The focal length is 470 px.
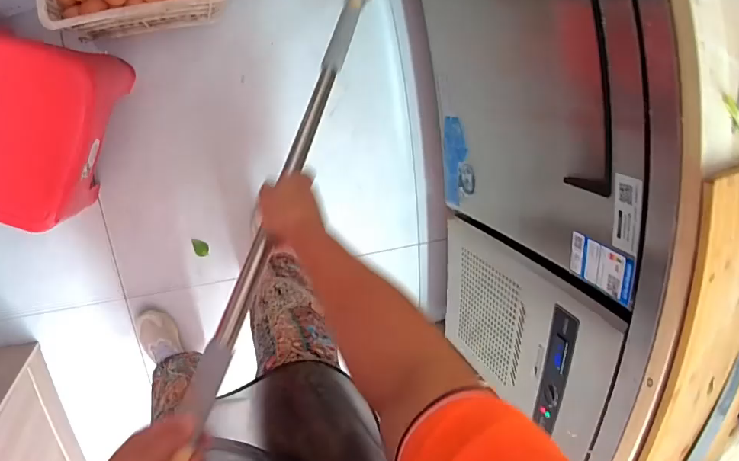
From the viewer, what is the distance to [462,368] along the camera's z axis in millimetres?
337

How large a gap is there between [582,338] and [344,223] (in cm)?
70.7

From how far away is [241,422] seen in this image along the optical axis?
64.4cm

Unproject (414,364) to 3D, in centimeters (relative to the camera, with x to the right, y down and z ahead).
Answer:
(3.8, 9.9, 34.4)

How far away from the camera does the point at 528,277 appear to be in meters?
0.839

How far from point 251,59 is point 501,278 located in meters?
0.710

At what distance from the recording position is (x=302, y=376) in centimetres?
63.9

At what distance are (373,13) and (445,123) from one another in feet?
1.077

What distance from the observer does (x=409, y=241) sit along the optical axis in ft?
4.146

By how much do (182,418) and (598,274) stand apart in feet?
1.949

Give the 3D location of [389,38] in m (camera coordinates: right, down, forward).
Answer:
(0.076, -0.473, 1.107)

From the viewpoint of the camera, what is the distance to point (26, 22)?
2.433 feet

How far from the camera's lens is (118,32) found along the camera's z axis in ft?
2.628

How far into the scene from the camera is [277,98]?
103.9cm

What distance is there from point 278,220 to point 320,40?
0.650 m

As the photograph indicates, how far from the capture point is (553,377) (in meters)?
0.764

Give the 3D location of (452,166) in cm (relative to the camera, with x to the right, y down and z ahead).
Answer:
(19.3, -14.3, 104.8)
